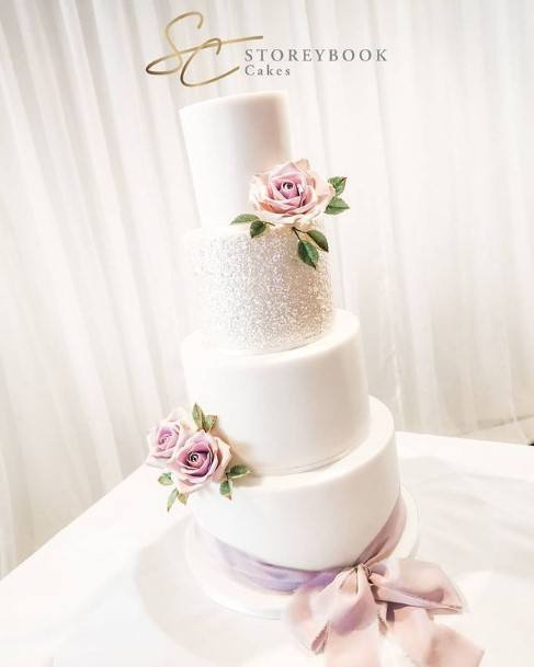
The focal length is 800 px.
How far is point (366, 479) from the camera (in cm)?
96.9
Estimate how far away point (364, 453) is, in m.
0.983
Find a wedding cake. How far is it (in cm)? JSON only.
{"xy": [276, 361], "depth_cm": 93.7}
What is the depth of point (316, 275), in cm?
97.3
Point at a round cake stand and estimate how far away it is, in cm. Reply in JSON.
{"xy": [269, 598], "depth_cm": 98.3}
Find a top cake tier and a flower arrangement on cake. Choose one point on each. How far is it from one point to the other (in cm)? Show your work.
Top cake tier: at (234, 149), depth ≈ 93.6 cm
Flower arrangement on cake: at (295, 205), depth ≈ 89.4 cm
Gap across the image ≈ 10.1 cm
Depth gap = 93.6 - 89.4 = 4.2 cm
Straight-line distance = sqrt(gap across the image^2 + depth gap^2) = sqrt(10.1^2 + 4.2^2) = 10.9 cm
